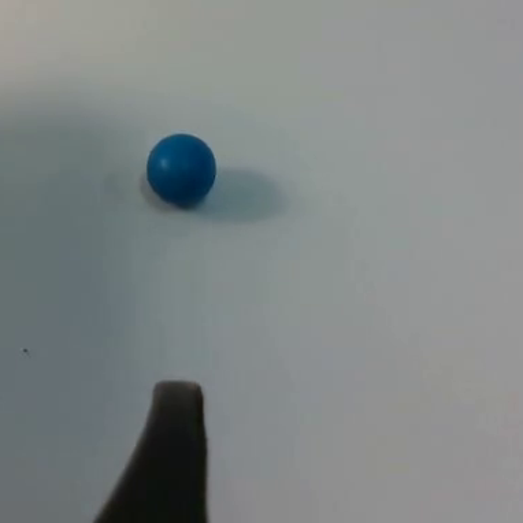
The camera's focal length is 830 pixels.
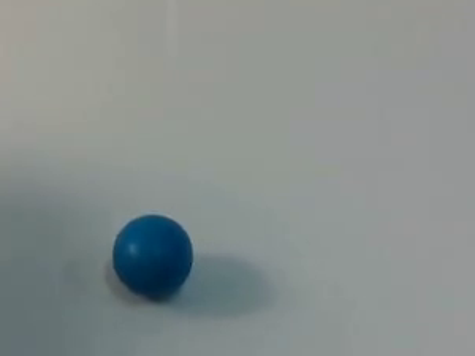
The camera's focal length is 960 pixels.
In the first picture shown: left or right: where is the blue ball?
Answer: left
